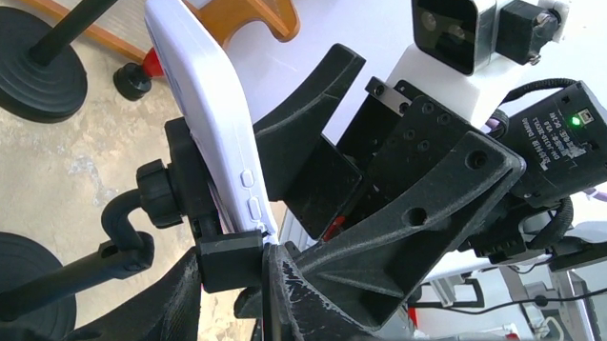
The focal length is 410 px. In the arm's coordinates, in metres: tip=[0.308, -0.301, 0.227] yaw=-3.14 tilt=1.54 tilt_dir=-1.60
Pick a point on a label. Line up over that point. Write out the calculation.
Label: pixel (555, 148)
Spot straight below the gripper: (238, 255)
Gap right in the image: about 0.118 m
Gap up in the image: about 0.076 m
Image right, in the arm's axes = (cos(yaw), sin(yaw)) = (cos(-3.14), sin(-3.14)) = (-1.000, -0.002)
Image up, in the arm's axes = (-sin(yaw), cos(yaw)) = (0.002, -1.000)
Move = gap right * image right + gap up * image up = 0.118 * (-1.000, -0.002) + 0.076 * (0.002, -1.000) = (-0.118, -0.076) m
New position = tip + move = (0.308, -0.301) + (-0.118, -0.076) = (0.190, -0.377) m
Length of the move = sqrt((-0.118)^2 + (-0.076)^2) = 0.140 m
Lined up before moving (within 0.02 m)? 0.140 >= 0.02, so no
